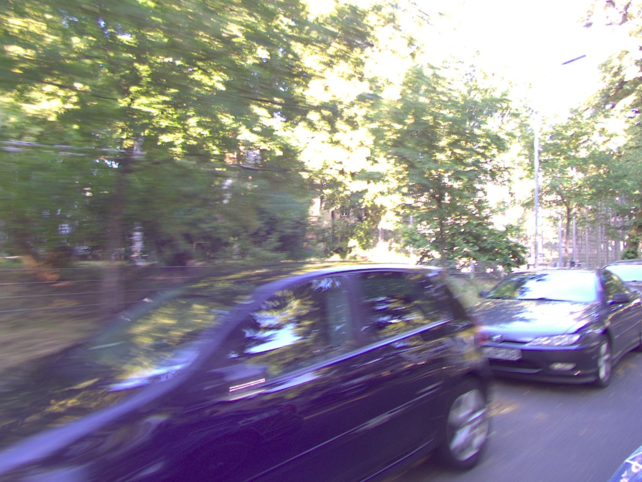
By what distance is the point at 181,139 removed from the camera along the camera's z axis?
4887mm

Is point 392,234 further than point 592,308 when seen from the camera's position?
Yes

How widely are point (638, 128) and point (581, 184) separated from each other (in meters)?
8.39

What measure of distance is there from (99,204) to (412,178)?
6.70m

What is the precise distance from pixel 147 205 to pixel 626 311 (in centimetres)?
702

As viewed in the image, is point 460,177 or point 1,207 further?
point 460,177

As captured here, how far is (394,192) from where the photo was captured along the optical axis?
36.0 feet

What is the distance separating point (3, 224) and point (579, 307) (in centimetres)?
843

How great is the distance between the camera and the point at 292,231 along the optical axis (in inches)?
388

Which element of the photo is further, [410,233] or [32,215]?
[410,233]

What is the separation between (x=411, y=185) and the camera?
10451 millimetres

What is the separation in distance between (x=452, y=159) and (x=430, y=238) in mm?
8777

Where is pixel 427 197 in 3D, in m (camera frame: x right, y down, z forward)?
(2.50, -1.00, 10.54)

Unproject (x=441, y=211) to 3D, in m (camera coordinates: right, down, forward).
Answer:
(2.77, -0.65, 10.33)

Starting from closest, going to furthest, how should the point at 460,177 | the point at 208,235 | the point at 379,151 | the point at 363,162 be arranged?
1. the point at 208,235
2. the point at 460,177
3. the point at 379,151
4. the point at 363,162

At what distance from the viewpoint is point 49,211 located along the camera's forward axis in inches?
263

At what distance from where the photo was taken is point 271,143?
5973mm

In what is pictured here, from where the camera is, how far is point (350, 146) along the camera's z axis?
5377mm

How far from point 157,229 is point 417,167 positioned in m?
6.02

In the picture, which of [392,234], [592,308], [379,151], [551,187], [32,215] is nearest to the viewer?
[592,308]

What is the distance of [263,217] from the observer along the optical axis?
996 cm

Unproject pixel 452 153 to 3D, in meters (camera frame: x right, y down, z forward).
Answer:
(3.39, -2.18, 11.57)

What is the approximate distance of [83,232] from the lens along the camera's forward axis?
6230 millimetres
